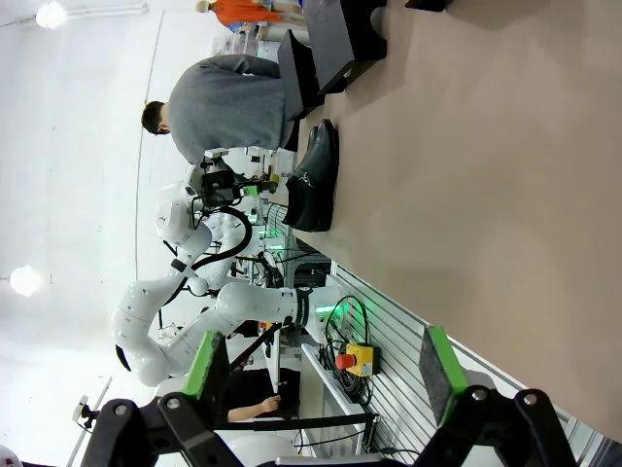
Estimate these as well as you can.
Which of the two, the point at [503, 264] or the point at [416, 377], is further from the camera?
=> the point at [416, 377]
For this image, determine the depth of the point at [116, 159]. In mm, please.
=> 4439 mm
Estimate how far from the lens the point at [193, 58] is. In mm, please.
=> 4683 mm
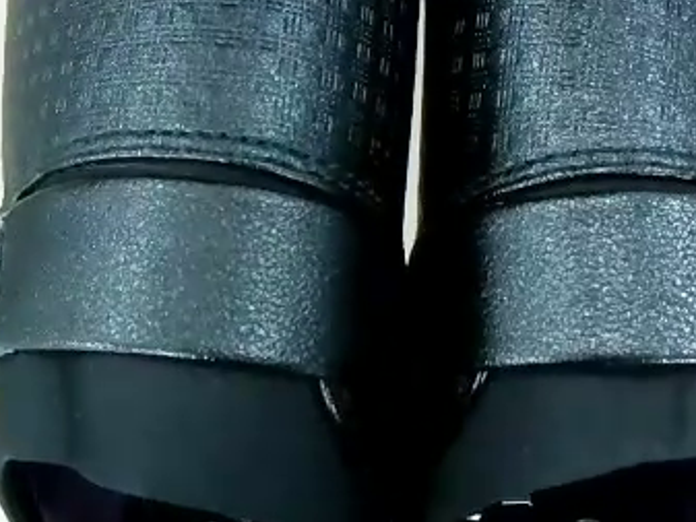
For this image, determine the depth of the point at [666, 194]. In mm, please.
=> 91 mm
Estimate how far from the lens the point at [96, 409] is. In mm, please.
=> 90 mm
